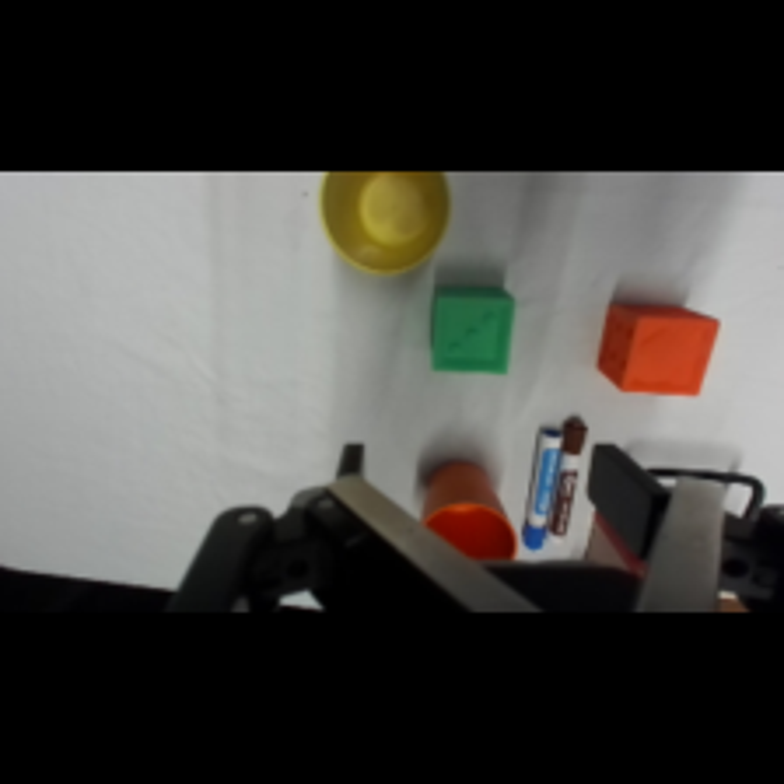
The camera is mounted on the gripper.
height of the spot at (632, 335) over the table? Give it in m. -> 0.048 metres
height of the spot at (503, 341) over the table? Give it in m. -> 0.051 metres
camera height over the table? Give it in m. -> 0.355 metres
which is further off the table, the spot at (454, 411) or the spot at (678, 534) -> The spot at (678, 534)
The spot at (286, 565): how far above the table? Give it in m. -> 0.277 metres
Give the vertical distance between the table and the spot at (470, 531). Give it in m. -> 0.017 metres
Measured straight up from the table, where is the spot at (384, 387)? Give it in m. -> 0.000 metres
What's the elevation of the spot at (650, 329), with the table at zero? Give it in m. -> 0.051 metres
